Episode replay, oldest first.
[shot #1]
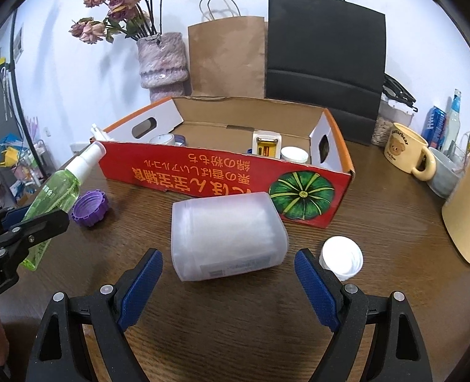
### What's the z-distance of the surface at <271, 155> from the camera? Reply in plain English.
Relative to the camera, the surface at <271, 155> sits at a depth of 0.211 meters.

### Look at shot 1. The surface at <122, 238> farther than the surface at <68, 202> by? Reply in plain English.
The front-to-back separation from the surface at <68, 202> back to the surface at <122, 238> is 0.062 meters.

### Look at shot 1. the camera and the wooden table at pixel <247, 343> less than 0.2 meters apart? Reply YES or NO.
YES

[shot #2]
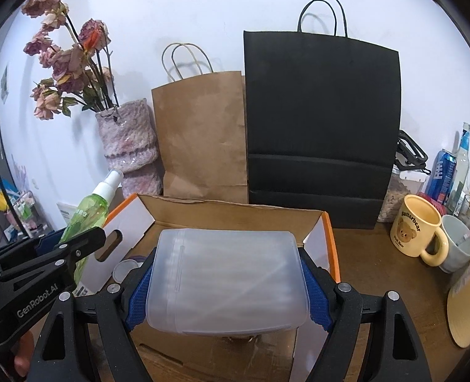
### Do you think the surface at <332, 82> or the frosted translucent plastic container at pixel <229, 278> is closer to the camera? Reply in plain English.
Measured from the camera, the closer of the surface at <332, 82> and the frosted translucent plastic container at pixel <229, 278> is the frosted translucent plastic container at pixel <229, 278>.

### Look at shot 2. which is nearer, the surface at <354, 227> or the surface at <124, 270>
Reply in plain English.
Between the surface at <354, 227> and the surface at <124, 270>, the one closer to the camera is the surface at <124, 270>.

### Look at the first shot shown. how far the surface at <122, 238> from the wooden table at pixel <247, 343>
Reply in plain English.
The distance of the surface at <122, 238> from the wooden table at pixel <247, 343> is about 0.154 meters.

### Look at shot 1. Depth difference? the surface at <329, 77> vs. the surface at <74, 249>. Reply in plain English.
The surface at <329, 77> is farther from the camera than the surface at <74, 249> by 0.146 meters.

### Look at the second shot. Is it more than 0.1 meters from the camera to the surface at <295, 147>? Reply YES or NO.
YES

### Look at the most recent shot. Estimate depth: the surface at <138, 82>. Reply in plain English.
The surface at <138, 82> has a depth from the camera of 0.366 meters.

